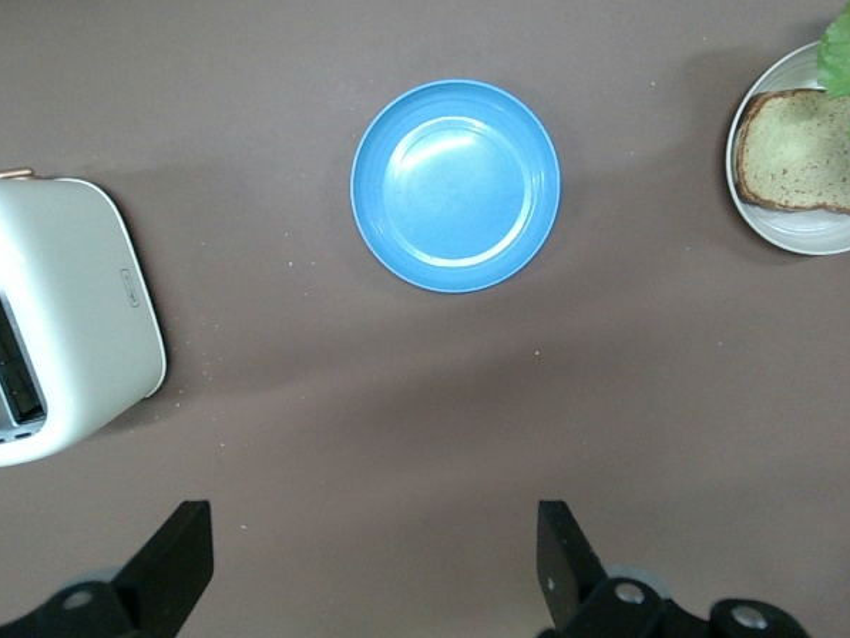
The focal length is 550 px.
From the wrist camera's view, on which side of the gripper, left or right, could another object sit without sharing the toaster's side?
right
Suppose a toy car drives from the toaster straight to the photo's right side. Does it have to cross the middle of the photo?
yes
